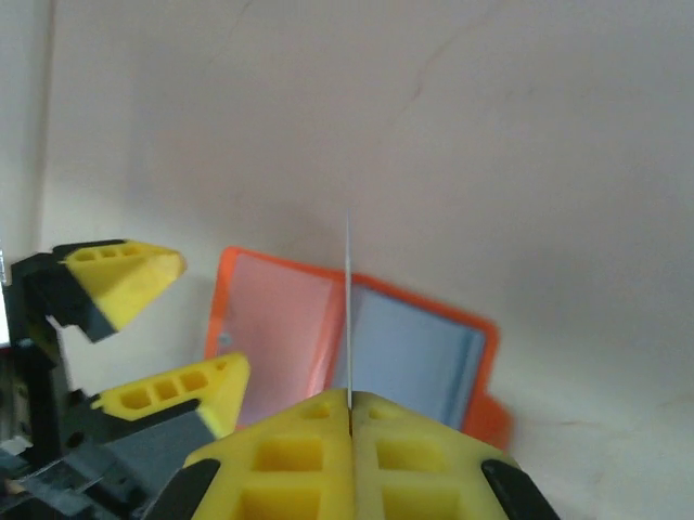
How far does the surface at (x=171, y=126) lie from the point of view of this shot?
34.1 centimetres
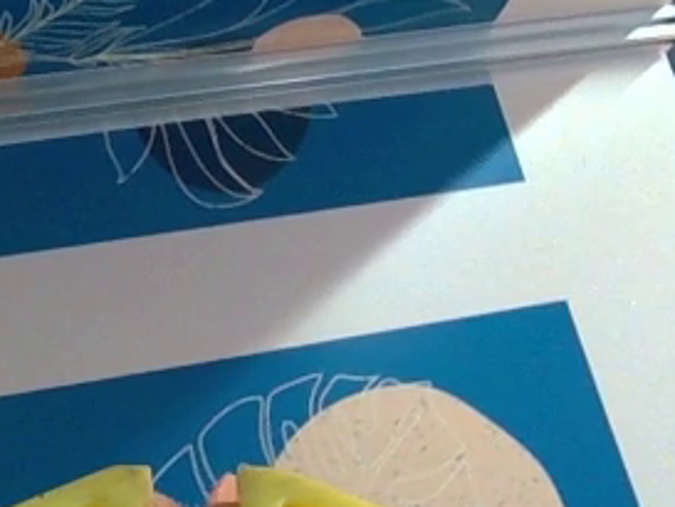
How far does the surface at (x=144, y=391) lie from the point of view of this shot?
74.9 centimetres
